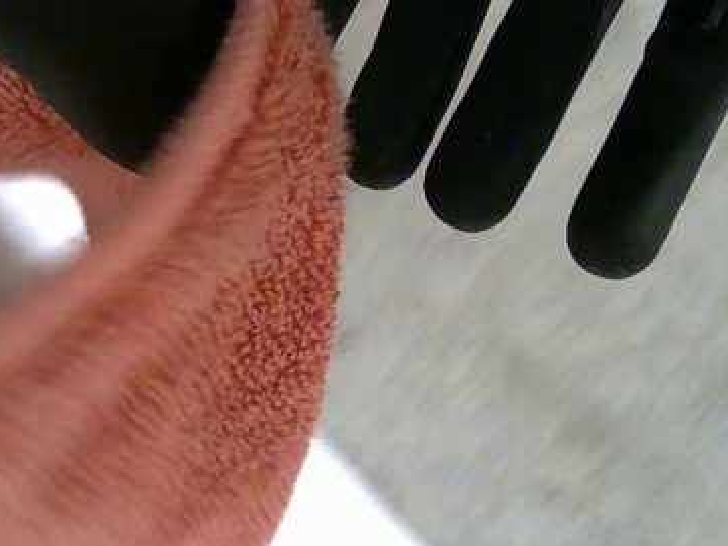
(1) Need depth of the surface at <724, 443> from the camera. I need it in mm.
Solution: ~572 millimeters
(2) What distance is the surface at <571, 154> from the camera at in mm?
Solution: ~598 millimeters
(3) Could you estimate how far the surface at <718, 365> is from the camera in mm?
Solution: ~572 millimeters
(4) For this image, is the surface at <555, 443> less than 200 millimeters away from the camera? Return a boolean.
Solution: false
